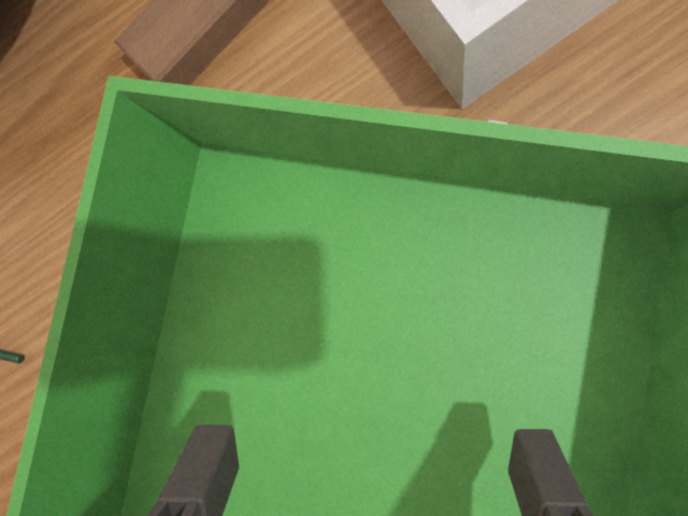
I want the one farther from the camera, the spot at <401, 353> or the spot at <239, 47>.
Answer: The spot at <239, 47>
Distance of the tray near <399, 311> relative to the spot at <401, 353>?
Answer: 1.3 cm
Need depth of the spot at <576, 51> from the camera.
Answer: 14.1 cm
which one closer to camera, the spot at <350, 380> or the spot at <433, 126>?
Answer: The spot at <433, 126>
